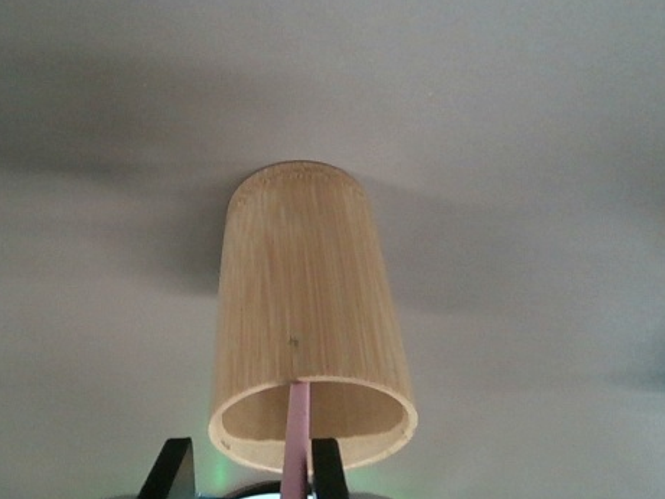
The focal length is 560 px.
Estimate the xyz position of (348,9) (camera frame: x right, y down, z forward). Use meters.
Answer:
(0.006, -0.098, 0.230)

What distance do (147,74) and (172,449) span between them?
0.546 ft

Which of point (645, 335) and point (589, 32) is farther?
point (645, 335)

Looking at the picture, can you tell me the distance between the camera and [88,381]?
40.2cm

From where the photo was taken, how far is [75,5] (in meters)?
0.218

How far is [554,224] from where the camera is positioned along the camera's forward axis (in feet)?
1.056

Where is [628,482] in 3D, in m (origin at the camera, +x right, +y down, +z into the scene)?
(0.298, 0.236, 0.579)

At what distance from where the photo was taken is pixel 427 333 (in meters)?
0.385

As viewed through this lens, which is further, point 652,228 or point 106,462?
point 106,462

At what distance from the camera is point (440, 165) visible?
28.8cm

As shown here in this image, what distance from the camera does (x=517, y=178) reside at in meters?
0.297

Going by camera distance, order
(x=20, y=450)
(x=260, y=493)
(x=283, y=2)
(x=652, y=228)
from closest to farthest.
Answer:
(x=283, y=2) → (x=652, y=228) → (x=20, y=450) → (x=260, y=493)

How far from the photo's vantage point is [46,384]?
40.2 centimetres

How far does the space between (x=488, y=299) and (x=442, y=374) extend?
0.086m

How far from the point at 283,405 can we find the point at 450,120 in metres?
0.156

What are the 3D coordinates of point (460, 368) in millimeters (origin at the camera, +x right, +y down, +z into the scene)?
(94, 88, 417)

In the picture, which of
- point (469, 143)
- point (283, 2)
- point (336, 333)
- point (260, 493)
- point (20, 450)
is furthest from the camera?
point (260, 493)

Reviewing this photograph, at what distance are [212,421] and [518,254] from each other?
0.693ft

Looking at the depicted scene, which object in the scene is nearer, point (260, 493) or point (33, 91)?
point (33, 91)

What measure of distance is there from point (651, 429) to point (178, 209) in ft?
1.472

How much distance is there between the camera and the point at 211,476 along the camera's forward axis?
52.4 cm

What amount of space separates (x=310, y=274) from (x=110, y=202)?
5.17 inches

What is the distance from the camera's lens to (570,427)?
49.0 centimetres
